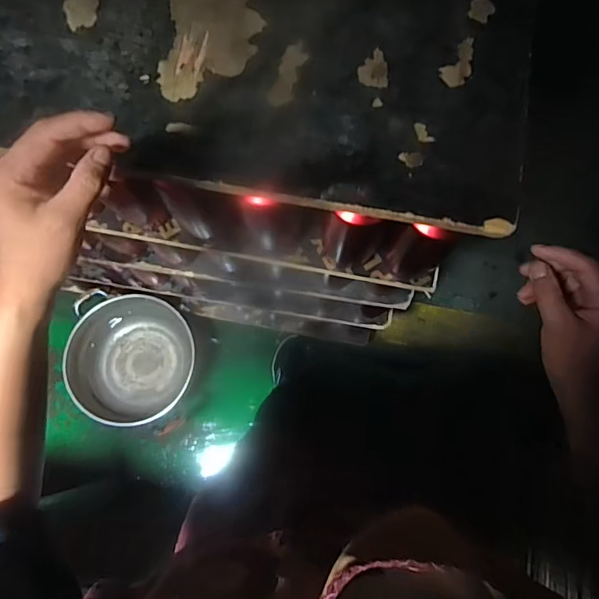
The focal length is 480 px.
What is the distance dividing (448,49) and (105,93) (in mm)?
358

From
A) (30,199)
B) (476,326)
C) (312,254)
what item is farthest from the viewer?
(476,326)

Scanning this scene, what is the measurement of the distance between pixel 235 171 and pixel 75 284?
3.337ft

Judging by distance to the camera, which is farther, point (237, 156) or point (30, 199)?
point (237, 156)

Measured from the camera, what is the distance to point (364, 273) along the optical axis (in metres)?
0.679

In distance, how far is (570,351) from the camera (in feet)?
1.278

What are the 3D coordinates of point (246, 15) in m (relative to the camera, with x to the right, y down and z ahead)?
(-0.056, -0.304, 0.508)

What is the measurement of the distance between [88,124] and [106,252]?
25.69 inches

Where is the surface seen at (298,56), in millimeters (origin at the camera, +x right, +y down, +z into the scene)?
(-1, -253, 494)

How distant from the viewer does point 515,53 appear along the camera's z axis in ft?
1.612

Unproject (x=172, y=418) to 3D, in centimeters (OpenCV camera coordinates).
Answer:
(-31.9, 30.0, 119.4)

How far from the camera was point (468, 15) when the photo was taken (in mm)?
509

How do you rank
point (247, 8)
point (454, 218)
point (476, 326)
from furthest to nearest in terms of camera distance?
point (476, 326), point (247, 8), point (454, 218)

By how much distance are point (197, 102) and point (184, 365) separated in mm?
958

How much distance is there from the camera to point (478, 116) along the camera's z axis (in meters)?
0.477

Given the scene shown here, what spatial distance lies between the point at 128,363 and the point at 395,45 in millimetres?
1106

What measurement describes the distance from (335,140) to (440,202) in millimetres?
119

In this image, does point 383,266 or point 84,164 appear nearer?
point 84,164

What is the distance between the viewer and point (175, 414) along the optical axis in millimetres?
1198

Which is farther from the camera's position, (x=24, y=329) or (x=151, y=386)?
(x=151, y=386)

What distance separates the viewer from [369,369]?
1599mm

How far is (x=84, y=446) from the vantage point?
1.348m

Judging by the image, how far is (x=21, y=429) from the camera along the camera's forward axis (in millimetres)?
352
